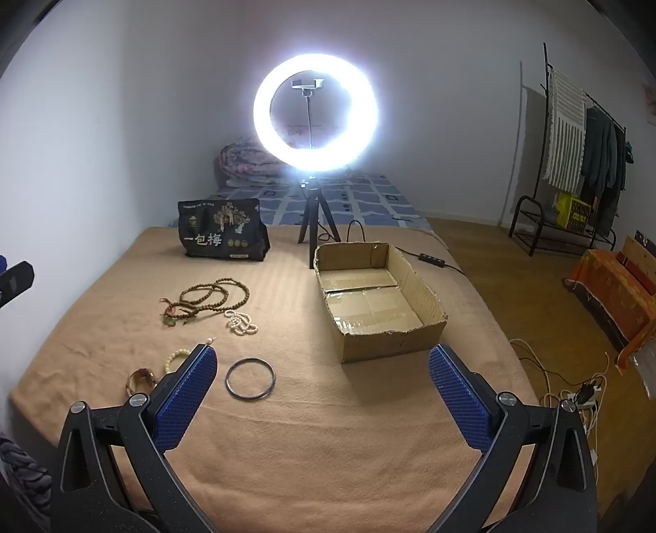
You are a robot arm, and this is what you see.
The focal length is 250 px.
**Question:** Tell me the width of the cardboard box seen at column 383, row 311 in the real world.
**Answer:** Approximately 7.1 inches.

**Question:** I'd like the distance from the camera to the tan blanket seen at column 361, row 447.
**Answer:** Approximately 9.5 inches.

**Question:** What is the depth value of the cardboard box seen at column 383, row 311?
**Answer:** Approximately 17.2 inches.

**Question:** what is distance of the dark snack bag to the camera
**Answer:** Approximately 22.7 inches.

